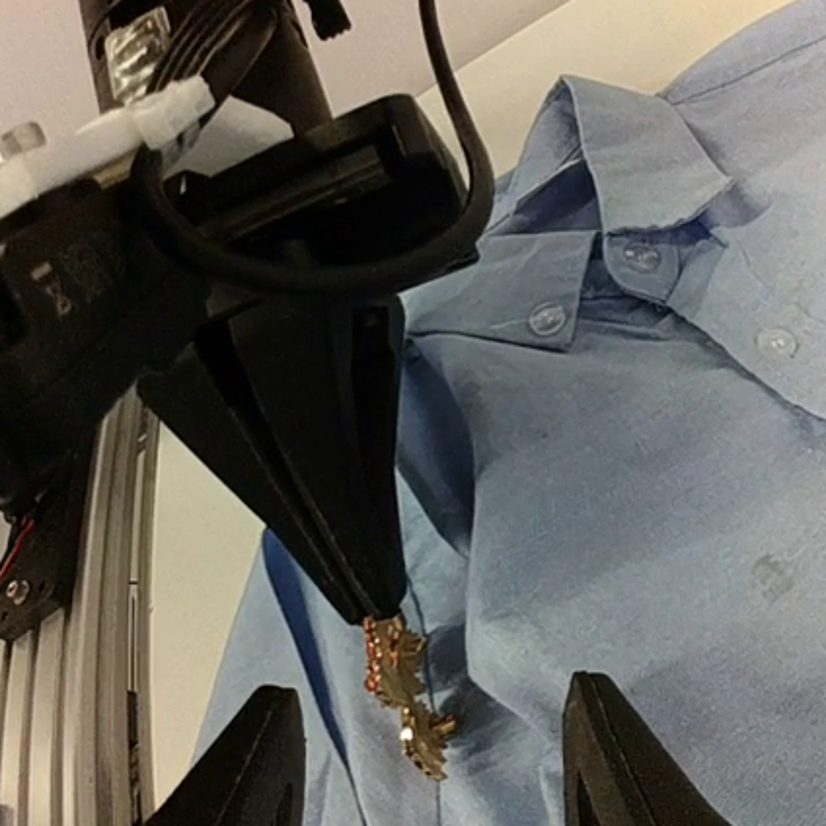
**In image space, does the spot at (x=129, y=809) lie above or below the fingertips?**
The spot at (x=129, y=809) appears below the fingertips in the camera image.

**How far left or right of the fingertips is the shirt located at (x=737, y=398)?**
8.2 centimeters to the right.

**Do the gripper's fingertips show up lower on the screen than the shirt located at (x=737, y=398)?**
Yes.

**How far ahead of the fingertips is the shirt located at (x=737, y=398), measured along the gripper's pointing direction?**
Still 8.2 centimeters.

